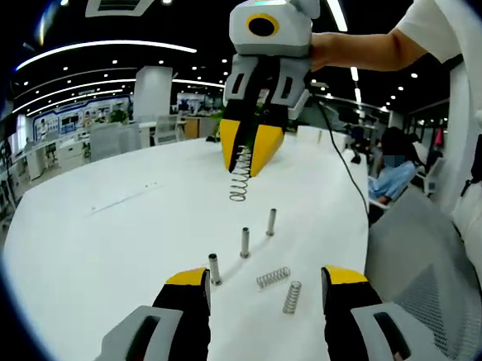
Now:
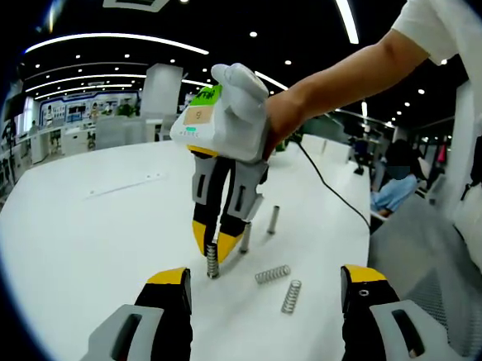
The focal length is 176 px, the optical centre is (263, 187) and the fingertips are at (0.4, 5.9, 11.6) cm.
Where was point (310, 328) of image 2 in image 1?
[311, 327]
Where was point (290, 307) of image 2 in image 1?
[292, 308]
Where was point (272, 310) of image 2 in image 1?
[274, 311]
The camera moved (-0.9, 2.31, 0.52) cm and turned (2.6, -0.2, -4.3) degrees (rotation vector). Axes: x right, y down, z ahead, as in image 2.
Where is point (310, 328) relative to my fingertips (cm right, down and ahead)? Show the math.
In image 1: (311, 327)
Lens distortion: too large to triangulate
Depth by eye ≈ 16.0 cm
Right of the camera ≈ 5.9 cm
Down from the camera ≈ 17.5 cm
From the fingertips = (right, down, depth) - fingertips = (5.9, 17.5, 16.0) - (0.4, 5.9, 11.6) = (5.5, 11.6, 4.4) cm
Would closing now pinch that exact spot? no
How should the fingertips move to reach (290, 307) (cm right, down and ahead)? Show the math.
In image 1: (292, 308)
Lens distortion: too large to triangulate
Depth by eye ≈ 18.7 cm
Right of the camera ≈ 3.6 cm
Down from the camera ≈ 15.6 cm
From the fingertips = (right, down, depth) - fingertips = (3.6, 15.6, 18.7) - (0.4, 5.9, 11.6) = (3.2, 9.7, 7.1) cm
Would closing now pinch that exact spot? no
